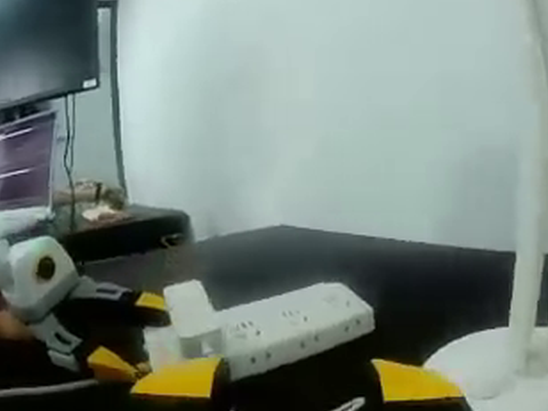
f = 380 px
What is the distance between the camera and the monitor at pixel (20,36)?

0.633 m

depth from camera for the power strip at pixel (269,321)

0.306 m

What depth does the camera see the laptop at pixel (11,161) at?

0.728 m

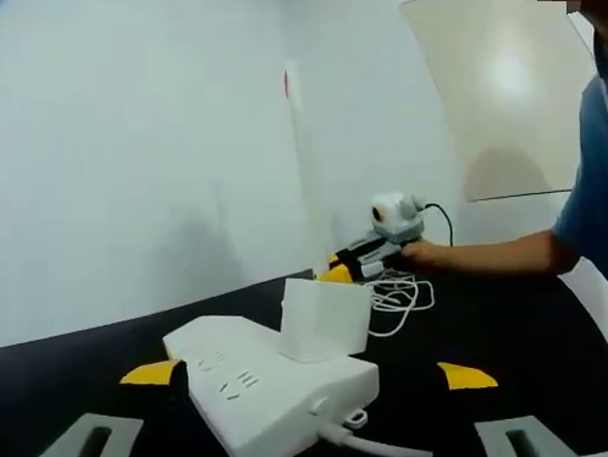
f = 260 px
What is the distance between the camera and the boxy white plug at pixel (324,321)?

0.149 m

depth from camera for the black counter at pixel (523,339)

0.145 m

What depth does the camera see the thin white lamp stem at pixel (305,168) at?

0.415 m

